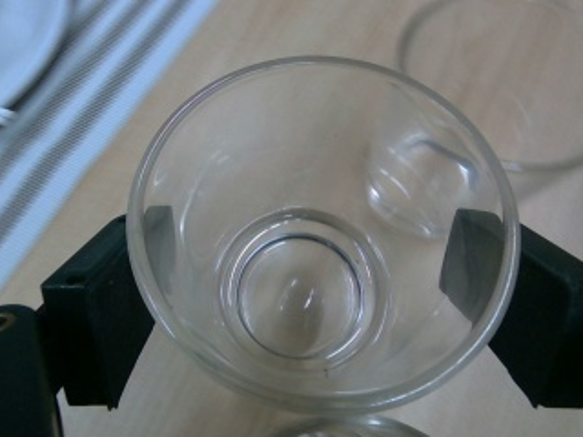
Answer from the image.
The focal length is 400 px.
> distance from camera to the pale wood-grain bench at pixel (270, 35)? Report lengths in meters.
I'd estimate 0.241m.
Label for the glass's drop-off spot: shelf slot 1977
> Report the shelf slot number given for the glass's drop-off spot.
The glass's drop-off spot is shelf slot 1977.
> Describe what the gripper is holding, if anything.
The gripper is holding a clear glass between its two black fingers.
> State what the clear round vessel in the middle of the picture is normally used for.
Holding drinks
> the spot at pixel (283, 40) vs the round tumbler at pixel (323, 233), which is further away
That would be the spot at pixel (283, 40).
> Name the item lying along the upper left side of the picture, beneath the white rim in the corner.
A striped cloth
